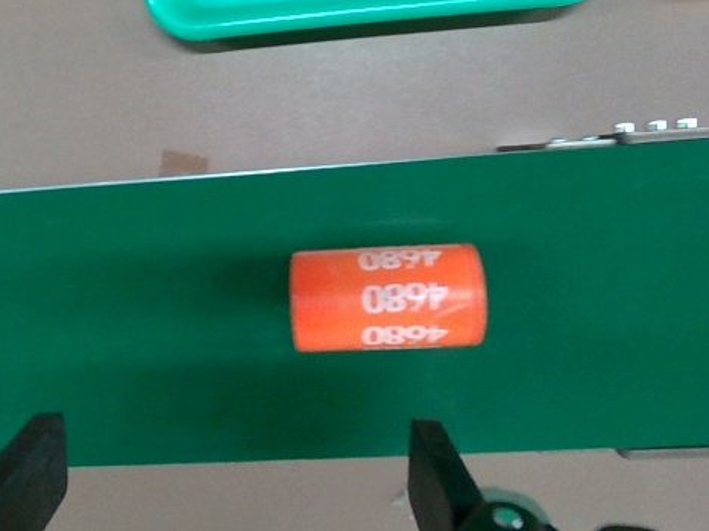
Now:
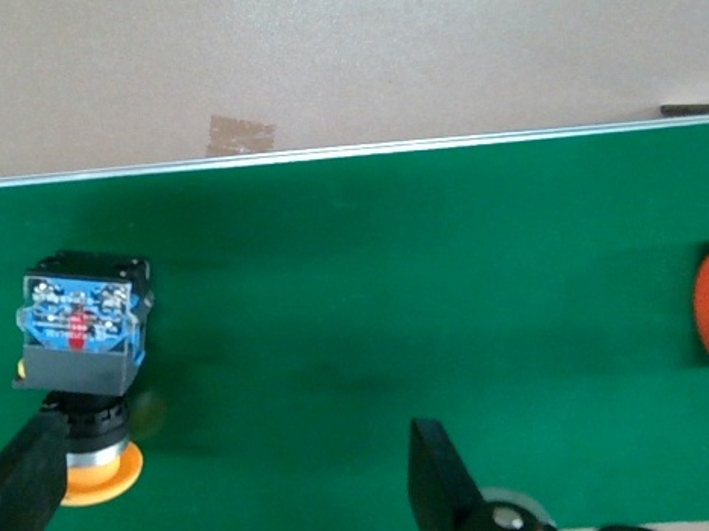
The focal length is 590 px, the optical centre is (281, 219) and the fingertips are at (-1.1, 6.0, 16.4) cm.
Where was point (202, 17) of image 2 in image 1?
[156, 79]
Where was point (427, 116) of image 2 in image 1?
[321, 151]
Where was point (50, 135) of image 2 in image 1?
[45, 162]
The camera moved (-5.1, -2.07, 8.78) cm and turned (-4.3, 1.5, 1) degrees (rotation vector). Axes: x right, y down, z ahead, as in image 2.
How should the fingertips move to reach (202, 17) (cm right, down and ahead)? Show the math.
In image 1: (156, 79)
Lens distortion: small
Corrected for the turn = (156, 79) rotated by (4.3, -1.5, -1) degrees = (134, 33)
Parallax in x = 134 - 202 = -68 px
Pixels from centre = 134 - 281 = -147 px
Depth = (focal length · move right - pixels from centre · move ahead) / parallax = (590 · (-5.1) - (-147) · 8.78) / (-68) = (-3009 - (-1290.66)) / (-68) = -1718.34 / (-68) = 25.3 cm
Right of the camera = (x - centre x) · depth / focal length = (202 - 281) · 25.3 / 590 = -3.4 cm
Down from the camera = (y - centre y) · depth / focal length = (17 - 219) · 25.3 / 590 = -8.7 cm
Offset = (right, down, depth) - fingertips = (-3.4, -8.7, 25.3) - (-1.1, 6.0, 16.4) = (-2.3, -14.7, 8.9) cm
Between the fingers? no
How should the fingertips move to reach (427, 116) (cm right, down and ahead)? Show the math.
In image 1: (321, 151)
Lens distortion: small
Corrected for the turn = (321, 151) rotated by (4.3, -1.5, -1) degrees = (304, 105)
Parallax in x = 304 - 427 = -123 px
Pixels from centre = 304 - 281 = 23 px
Depth = (focal length · move right - pixels from centre · move ahead) / parallax = (590 · (-5.1) - 23 · 8.78) / (-123) = (-3009 - 201.94) / (-123) = -3210.94 / (-123) = 26.1 cm
Right of the camera = (x - centre x) · depth / focal length = (427 - 281) · 26.1 / 590 = 6.5 cm
Down from the camera = (y - centre y) · depth / focal length = (116 - 219) · 26.1 / 590 = -4.6 cm
Offset = (right, down, depth) - fingertips = (6.5, -4.6, 26.1) - (-1.1, 6.0, 16.4) = (7.6, -10.6, 9.7) cm
Between the fingers? no
